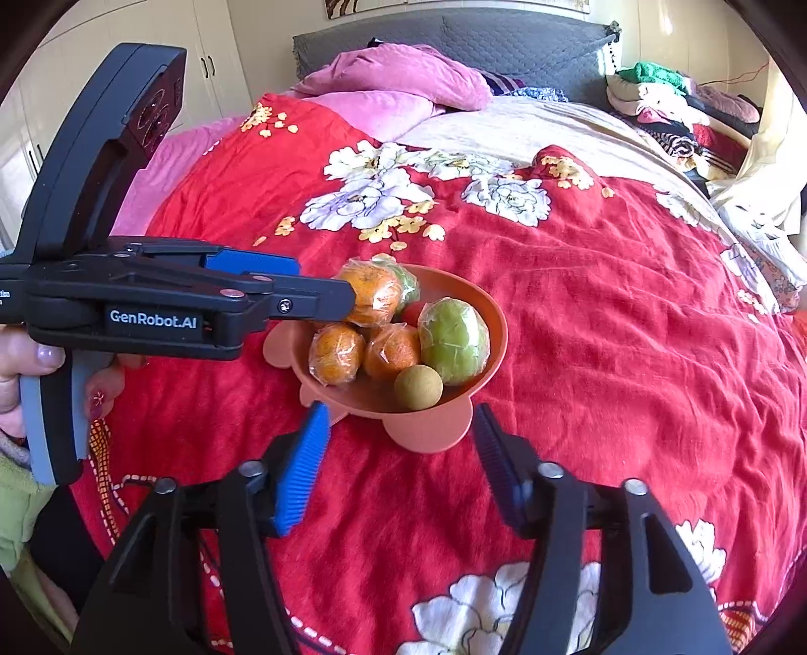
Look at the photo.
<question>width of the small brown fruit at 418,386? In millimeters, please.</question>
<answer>Just about 27 mm.</answer>
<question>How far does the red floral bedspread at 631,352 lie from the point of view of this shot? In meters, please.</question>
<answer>About 0.163 m.</answer>
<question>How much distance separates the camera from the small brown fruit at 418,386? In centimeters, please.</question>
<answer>Approximately 16.3 cm.</answer>
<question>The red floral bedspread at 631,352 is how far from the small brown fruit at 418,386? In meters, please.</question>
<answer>Roughly 0.145 m.</answer>
